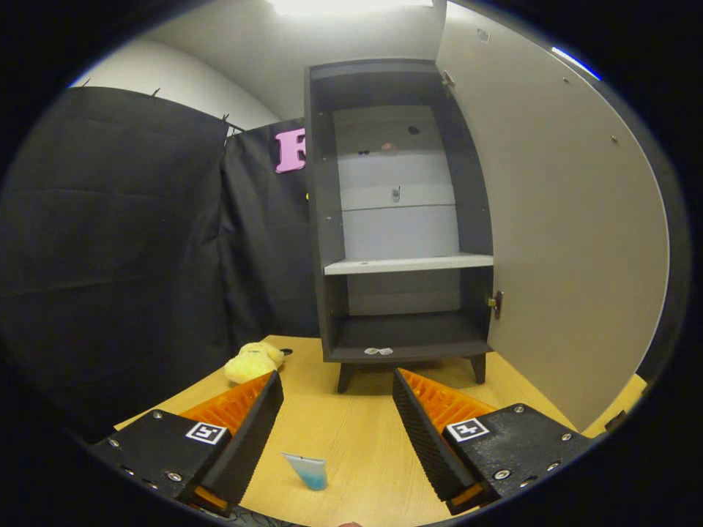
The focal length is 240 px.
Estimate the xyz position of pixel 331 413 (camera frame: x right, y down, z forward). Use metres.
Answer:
(-0.034, 0.322, 0.364)

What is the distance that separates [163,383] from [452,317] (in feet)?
3.62

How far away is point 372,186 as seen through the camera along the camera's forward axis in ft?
2.29

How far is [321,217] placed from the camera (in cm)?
45.6

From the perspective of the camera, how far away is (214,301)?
97.0 cm

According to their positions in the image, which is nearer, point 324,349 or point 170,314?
point 324,349

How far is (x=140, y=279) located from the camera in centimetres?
65.0

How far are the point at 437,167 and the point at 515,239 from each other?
460 millimetres

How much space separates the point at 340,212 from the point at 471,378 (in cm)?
60.7

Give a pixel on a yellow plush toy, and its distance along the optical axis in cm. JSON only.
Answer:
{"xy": [253, 361], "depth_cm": 46.3}

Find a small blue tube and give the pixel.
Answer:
(308, 470)

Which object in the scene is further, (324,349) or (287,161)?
(287,161)

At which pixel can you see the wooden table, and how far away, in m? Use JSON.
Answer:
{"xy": [349, 432], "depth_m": 0.306}

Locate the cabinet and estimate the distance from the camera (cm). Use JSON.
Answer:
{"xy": [404, 220], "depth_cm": 69.0}

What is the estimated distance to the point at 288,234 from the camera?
102.6 cm

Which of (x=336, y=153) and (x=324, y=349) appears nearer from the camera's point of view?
(x=324, y=349)

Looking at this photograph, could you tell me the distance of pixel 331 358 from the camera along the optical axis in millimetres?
407

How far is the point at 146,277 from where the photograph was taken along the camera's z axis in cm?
67.7

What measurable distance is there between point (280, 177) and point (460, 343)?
3.517 ft

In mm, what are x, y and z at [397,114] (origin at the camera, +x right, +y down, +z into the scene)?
(166, -598, 674)

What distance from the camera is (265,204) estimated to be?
1.04 meters
